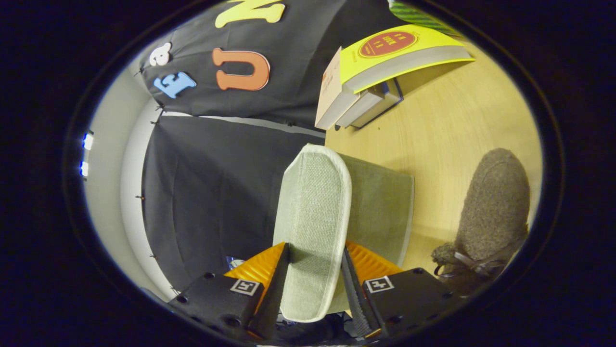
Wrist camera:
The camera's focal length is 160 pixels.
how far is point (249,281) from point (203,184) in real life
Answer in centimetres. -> around 110.6cm
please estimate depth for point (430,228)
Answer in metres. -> around 0.148m
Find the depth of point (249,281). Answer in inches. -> around 2.4in
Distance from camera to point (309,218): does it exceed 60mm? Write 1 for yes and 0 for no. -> 1
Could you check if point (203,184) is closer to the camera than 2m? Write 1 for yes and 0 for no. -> 1
